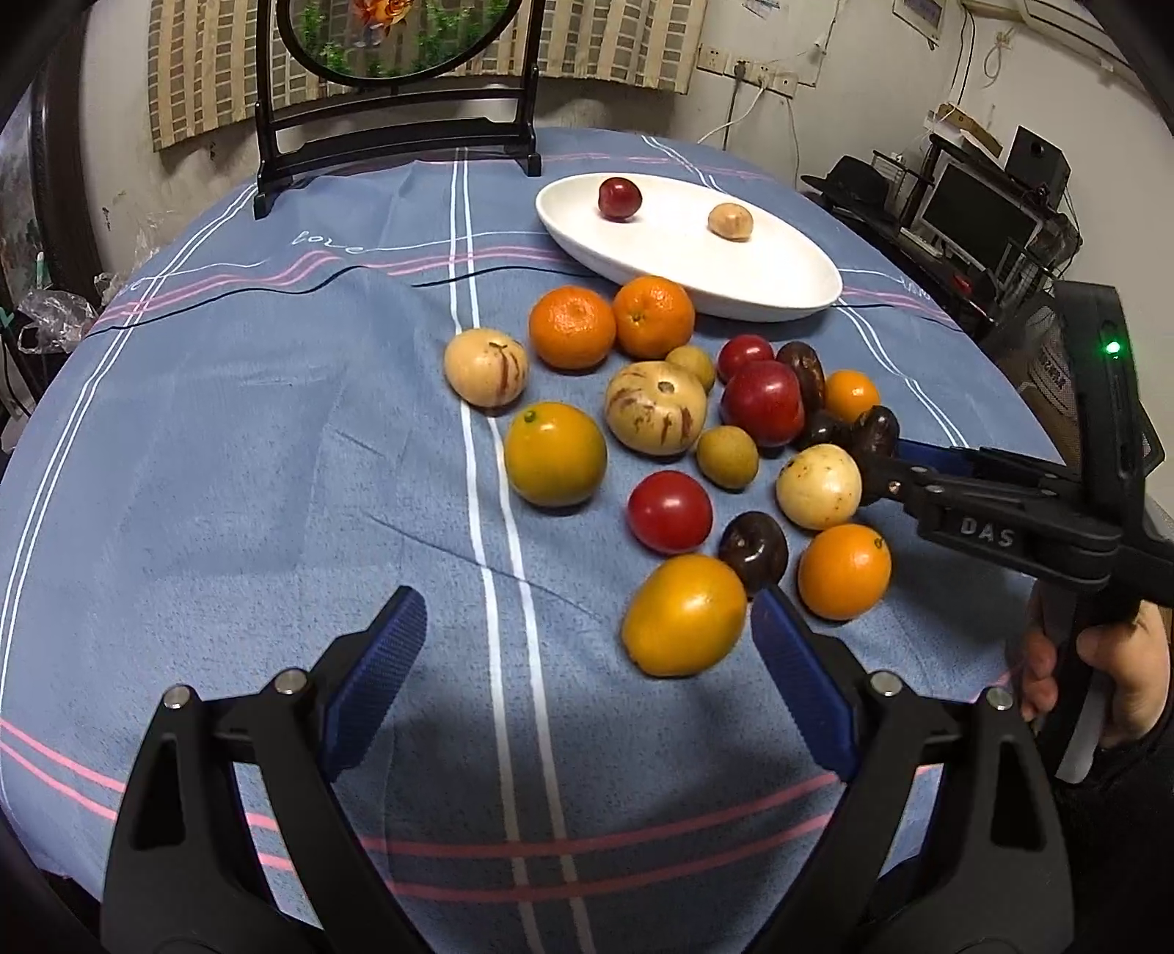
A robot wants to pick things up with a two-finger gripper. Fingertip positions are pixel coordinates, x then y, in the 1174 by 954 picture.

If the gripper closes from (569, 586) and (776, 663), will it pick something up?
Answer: Yes

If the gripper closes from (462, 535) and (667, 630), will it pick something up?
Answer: No

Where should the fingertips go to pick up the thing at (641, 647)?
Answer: [[617, 568], [738, 683]]

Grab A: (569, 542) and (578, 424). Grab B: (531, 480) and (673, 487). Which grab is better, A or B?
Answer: A

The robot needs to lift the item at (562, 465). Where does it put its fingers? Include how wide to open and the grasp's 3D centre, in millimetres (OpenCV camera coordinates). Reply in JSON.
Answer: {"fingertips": [[481, 475], [623, 468]], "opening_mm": 56, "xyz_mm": [-13, 2, 174]}

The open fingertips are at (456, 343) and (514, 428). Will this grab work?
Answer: Yes

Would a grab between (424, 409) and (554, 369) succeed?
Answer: Yes

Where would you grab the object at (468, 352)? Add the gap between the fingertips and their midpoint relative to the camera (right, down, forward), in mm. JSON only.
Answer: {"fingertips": [[422, 384], [550, 376]], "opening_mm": 61, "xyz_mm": [-47, -40, 204]}

